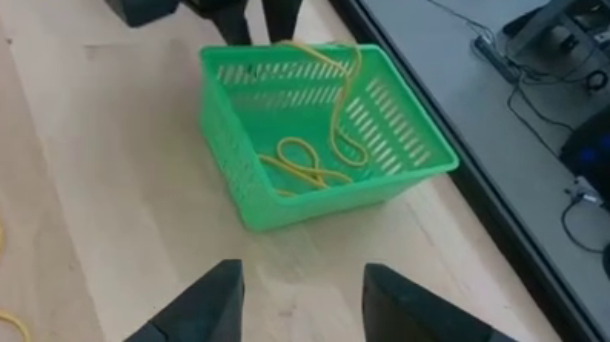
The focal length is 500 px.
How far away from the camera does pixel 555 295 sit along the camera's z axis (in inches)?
14.74

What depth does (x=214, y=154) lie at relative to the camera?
0.320 metres

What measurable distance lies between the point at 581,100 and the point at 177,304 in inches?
120.38

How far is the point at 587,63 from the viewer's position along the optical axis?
2962 millimetres

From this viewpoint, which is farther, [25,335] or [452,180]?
[452,180]

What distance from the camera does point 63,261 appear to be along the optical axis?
0.241 m

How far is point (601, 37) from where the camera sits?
2.671 meters

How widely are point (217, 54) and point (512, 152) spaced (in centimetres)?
205.4

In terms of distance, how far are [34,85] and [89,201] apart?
0.089 meters

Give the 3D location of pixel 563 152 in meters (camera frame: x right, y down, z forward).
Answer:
(1.132, -0.078, 2.315)

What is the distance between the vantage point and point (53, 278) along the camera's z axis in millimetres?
233

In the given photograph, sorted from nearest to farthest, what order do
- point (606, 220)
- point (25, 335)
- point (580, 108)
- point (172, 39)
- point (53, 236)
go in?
point (25, 335)
point (53, 236)
point (172, 39)
point (606, 220)
point (580, 108)

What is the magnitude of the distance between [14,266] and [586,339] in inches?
14.66

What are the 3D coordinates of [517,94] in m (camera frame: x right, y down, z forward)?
(0.996, -0.361, 2.479)

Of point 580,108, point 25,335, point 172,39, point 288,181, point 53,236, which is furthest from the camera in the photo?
point 580,108

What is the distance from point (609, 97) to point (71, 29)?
10.228 feet

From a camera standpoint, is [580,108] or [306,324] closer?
[306,324]

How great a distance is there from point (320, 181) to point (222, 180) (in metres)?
0.072

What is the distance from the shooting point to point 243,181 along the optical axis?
28.6 cm

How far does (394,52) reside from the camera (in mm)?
464

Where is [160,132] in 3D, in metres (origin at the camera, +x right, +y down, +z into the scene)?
(-0.094, -0.025, 0.317)

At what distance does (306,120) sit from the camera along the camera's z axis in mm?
386

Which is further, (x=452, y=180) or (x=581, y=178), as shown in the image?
(x=581, y=178)
